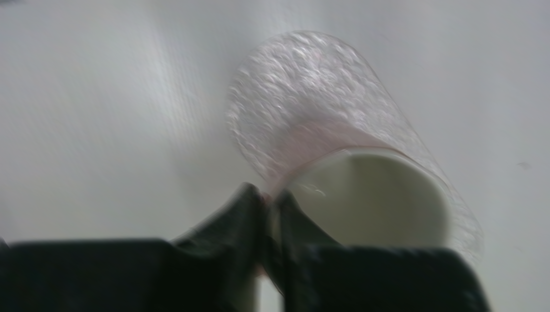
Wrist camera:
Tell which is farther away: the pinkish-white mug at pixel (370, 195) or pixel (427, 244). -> the pinkish-white mug at pixel (370, 195)
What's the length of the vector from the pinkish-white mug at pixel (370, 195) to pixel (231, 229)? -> Estimated: 10.8 cm.
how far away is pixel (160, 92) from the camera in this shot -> Roughly 20.6 cm from the viewpoint.
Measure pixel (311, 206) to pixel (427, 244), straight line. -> About 8.4 cm apart.
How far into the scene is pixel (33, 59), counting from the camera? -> It's 19.4 cm away.
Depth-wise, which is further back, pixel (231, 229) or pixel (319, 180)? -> Pixel (319, 180).
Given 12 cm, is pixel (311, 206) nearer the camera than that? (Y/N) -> N
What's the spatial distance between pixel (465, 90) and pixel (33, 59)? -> approx 32.0 cm
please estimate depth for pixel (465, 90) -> Depth: 22.0 cm.
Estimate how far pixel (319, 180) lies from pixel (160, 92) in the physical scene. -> The distance is about 13.5 cm.
